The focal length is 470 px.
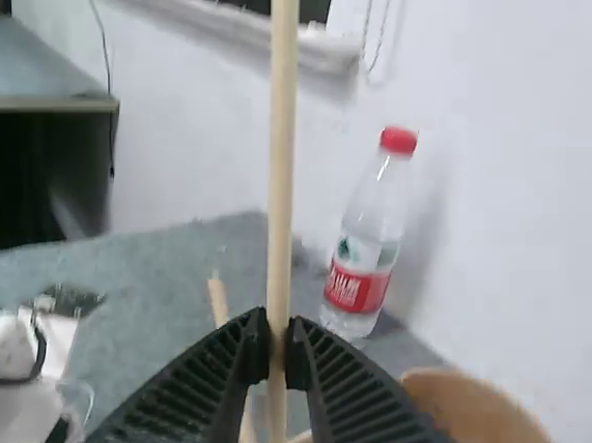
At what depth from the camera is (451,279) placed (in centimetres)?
45.5

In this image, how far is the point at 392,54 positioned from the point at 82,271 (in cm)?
38.5

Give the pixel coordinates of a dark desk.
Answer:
(31, 178)

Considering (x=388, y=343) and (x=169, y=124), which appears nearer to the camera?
(x=388, y=343)

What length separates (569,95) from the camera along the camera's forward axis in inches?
13.74

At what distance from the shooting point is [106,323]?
443 mm

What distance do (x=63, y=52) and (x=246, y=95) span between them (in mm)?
730

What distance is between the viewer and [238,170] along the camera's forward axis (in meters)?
0.68

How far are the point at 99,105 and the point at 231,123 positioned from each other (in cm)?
45.9

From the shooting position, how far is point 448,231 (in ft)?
1.47

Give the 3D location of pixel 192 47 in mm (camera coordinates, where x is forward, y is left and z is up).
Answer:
(713, 155, 262)

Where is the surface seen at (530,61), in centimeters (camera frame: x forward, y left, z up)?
(36.5, -18.0, 12.3)

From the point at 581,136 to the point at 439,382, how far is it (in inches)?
9.46

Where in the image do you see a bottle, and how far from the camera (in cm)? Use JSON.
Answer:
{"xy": [366, 241], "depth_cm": 41.9}

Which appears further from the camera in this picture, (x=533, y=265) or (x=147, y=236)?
(x=147, y=236)

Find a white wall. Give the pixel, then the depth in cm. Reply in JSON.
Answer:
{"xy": [510, 107], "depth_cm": 38.3}

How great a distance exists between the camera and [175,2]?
0.71m

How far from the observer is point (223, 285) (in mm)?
513

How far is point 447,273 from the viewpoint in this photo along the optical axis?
458 millimetres
